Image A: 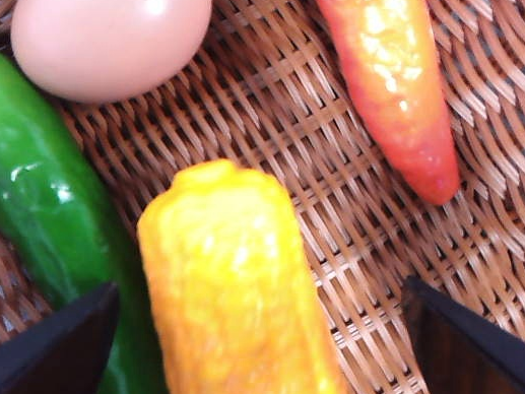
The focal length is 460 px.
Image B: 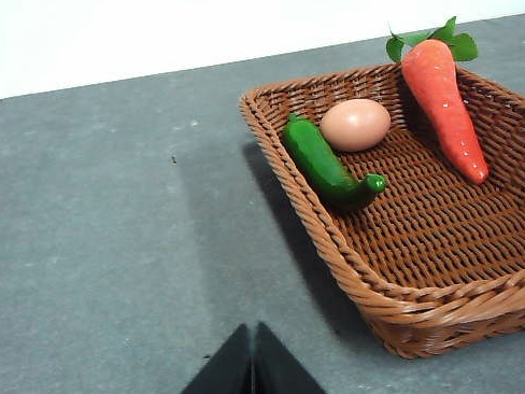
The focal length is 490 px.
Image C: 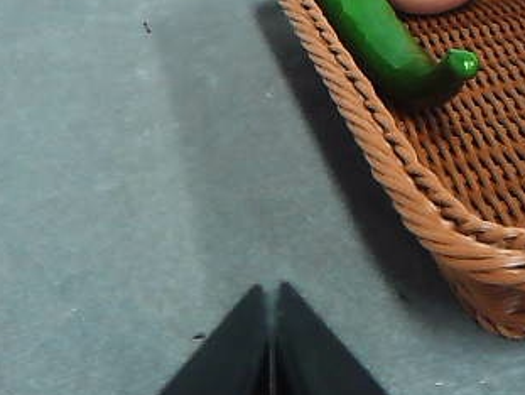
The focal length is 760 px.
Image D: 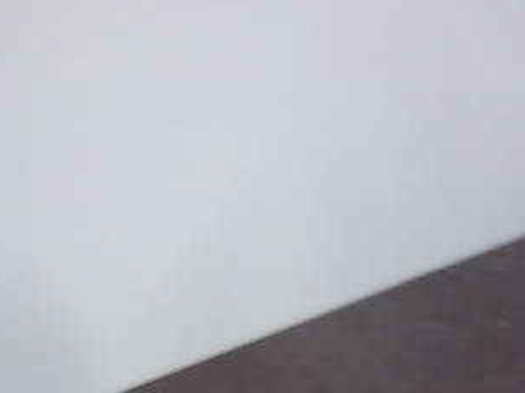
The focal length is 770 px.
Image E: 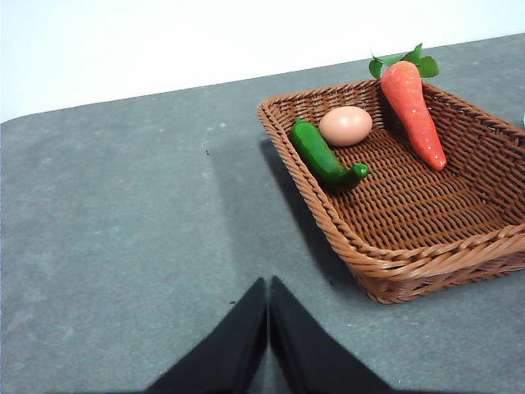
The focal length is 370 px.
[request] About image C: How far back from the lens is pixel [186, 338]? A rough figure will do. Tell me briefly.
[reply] Depth: 28 cm.
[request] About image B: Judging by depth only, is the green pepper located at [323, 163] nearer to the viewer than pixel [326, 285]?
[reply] no
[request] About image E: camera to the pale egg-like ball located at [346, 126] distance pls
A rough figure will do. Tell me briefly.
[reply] Approximately 41 cm.
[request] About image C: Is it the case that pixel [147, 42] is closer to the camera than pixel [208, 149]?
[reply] no
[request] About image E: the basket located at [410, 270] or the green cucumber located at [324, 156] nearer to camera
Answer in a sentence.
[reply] It's the basket.
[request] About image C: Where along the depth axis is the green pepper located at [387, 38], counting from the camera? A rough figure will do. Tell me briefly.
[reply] Estimated at 35 cm.
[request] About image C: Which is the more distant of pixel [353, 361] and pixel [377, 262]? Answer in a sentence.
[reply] Pixel [377, 262] is farther.
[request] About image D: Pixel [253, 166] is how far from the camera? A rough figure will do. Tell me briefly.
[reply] Somewhere near 80 cm.
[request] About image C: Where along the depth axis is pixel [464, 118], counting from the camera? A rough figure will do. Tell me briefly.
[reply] Roughly 34 cm.
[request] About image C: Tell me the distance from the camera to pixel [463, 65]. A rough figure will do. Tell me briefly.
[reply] About 30 cm.
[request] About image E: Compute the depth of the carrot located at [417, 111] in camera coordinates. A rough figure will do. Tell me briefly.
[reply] 39 cm from the camera.
